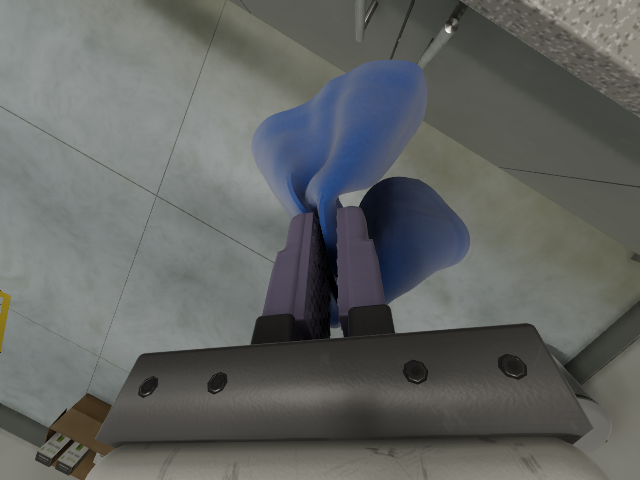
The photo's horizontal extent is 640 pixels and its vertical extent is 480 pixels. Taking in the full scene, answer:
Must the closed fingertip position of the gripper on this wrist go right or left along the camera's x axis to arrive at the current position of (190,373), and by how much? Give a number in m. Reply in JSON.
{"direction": "left", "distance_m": 0.037}

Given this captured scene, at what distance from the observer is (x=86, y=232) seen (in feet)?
4.385

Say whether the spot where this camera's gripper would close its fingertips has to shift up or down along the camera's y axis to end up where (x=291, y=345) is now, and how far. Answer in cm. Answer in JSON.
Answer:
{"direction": "down", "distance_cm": 2.4}

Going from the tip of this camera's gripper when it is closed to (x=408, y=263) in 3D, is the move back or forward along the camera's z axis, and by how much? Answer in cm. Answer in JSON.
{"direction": "forward", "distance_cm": 2.2}

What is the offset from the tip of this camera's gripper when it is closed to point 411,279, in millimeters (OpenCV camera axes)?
(43, 20, 24)

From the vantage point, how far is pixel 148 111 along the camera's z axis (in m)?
1.131

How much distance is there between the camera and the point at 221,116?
110.3 centimetres

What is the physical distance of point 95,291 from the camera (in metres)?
1.436

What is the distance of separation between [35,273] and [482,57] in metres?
2.008

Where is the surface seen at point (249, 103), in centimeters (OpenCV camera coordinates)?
(-26.5, -51.3, 107.6)

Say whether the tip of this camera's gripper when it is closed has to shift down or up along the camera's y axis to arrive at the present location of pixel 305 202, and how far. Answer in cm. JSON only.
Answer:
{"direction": "up", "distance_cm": 1.9}

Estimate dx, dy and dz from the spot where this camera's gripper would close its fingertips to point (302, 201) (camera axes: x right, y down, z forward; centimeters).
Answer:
(-1.4, -1.9, 0.2)

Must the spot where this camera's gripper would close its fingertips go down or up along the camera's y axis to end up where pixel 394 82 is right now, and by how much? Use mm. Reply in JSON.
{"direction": "up", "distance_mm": 81}

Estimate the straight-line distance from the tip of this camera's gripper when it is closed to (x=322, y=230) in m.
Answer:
0.016

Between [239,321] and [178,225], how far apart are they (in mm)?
529

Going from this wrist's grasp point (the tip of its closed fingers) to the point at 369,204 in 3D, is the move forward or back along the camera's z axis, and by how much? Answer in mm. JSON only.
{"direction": "forward", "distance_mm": 96}

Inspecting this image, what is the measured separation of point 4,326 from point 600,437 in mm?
2716

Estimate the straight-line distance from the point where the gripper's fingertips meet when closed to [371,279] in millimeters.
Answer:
48

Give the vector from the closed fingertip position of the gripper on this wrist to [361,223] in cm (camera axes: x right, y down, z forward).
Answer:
(0.9, -0.7, -2.4)

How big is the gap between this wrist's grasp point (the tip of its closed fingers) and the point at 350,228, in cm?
2.7
